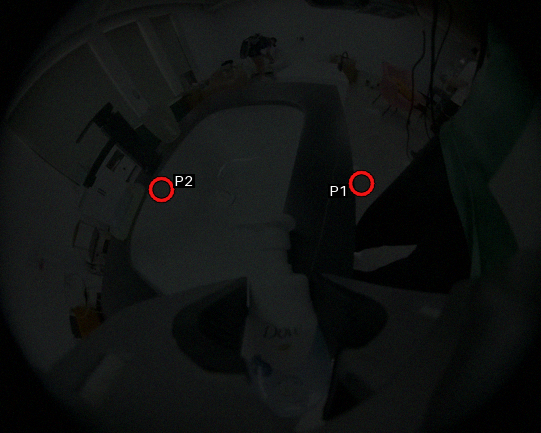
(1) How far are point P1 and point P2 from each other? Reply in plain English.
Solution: Roughly 1.432 meters in a straight line.
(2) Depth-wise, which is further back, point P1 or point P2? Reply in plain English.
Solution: Point P1 lies farther out.
